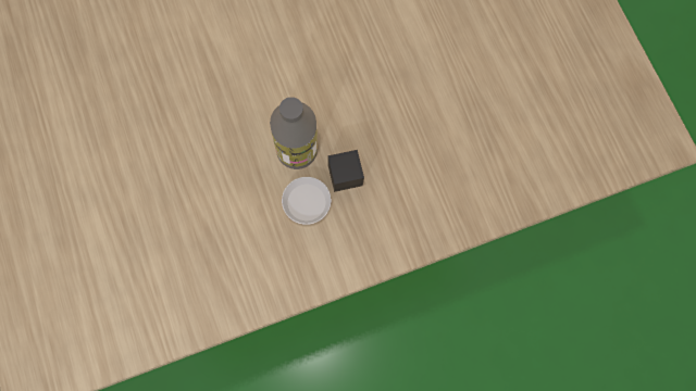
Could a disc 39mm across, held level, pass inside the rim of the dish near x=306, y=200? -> Yes.
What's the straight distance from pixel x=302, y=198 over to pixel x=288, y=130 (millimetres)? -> 143mm.
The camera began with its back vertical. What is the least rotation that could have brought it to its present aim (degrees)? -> 75°.
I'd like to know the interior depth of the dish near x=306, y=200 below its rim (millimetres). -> 12mm.
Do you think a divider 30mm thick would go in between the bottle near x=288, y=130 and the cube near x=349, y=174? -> No.
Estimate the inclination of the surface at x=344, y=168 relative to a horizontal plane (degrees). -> 0°.
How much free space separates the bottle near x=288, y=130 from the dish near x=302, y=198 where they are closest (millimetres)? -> 18mm.
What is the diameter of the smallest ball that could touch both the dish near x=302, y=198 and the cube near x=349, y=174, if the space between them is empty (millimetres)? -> 8mm.
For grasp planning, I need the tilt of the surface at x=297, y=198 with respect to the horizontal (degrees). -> 0°.
